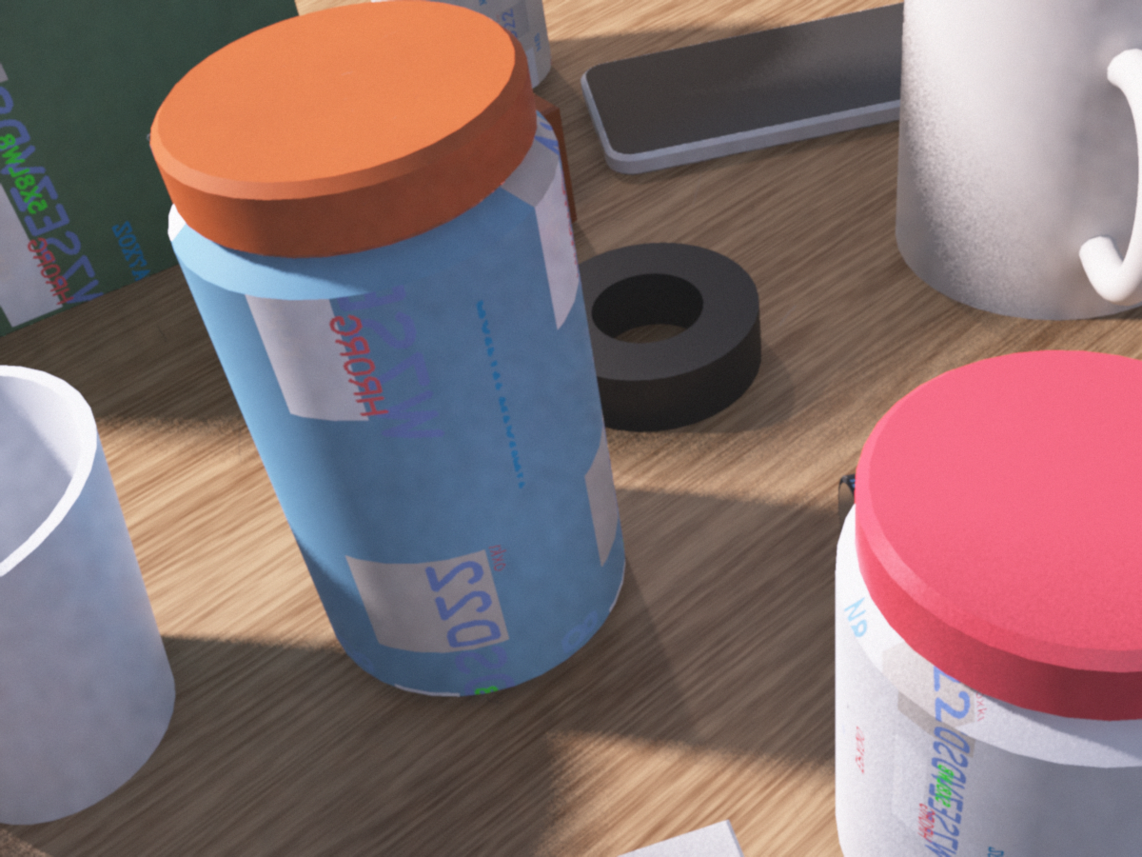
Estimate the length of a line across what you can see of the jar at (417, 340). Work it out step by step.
Real size ~ 14.9 cm
Endpoints: (300, 15), (538, 675)
Size in pixels = sqrt((538 - 300)**2 + (675 - 15)**2) = 702 px
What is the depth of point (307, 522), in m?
0.268
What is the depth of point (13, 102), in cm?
39.6
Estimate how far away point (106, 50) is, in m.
0.401
